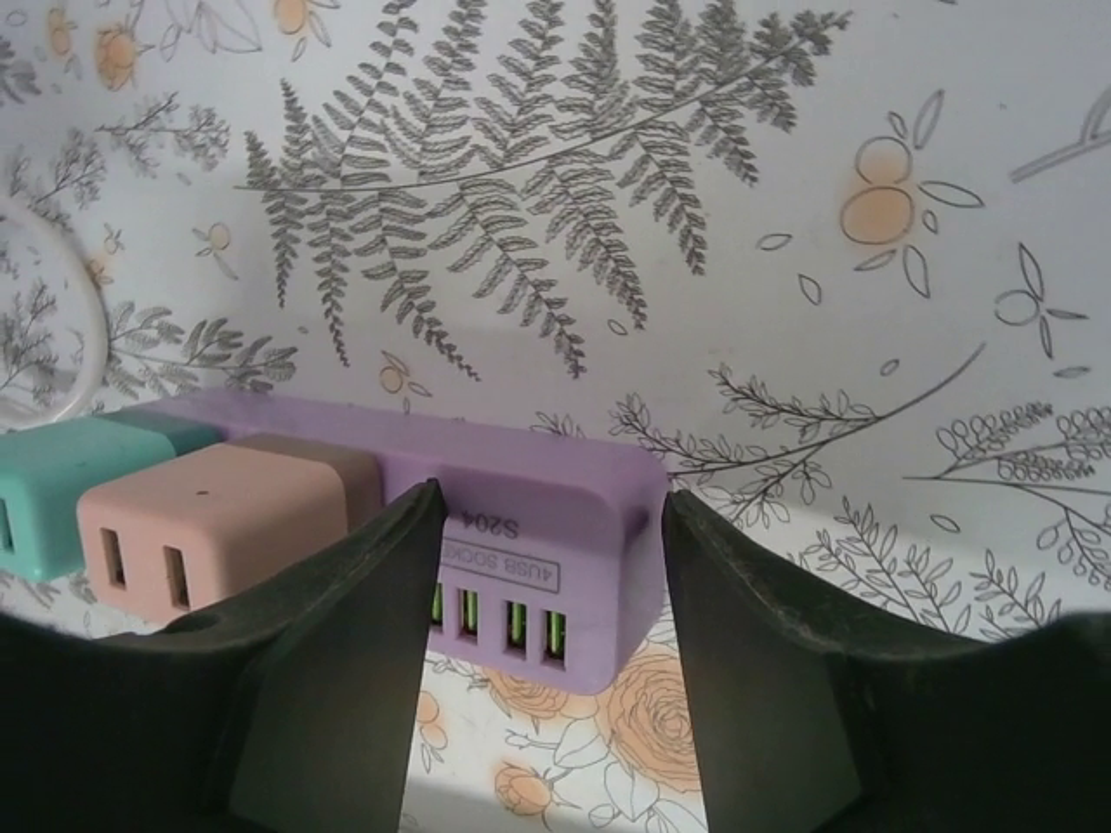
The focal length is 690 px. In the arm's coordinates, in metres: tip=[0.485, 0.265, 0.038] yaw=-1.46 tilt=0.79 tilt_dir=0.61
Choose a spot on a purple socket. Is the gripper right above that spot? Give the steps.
Purple socket: pixel (552, 524)
Going straight down, the gripper lands at: (551, 501)
Error right in the image: about 0.004 m
Error up in the image: about -0.001 m
Image right, in the arm's axes = (cos(yaw), sin(yaw)) = (cos(-1.46), sin(-1.46)) = (0.111, -0.994)
Image up, in the arm's axes = (-sin(yaw), cos(yaw)) = (0.994, 0.111)
Move = error right * image right + error up * image up = 0.004 * (0.111, -0.994) + (-0.001) * (0.994, 0.111) = (-0.001, -0.004) m
New position = tip + move = (0.485, 0.265) + (-0.001, -0.004) = (0.484, 0.261) m
Distance to move = sqrt((-0.001)^2 + (-0.004)^2) = 0.004 m
Lined up (within 0.02 m)? 0.004 < 0.02, so yes
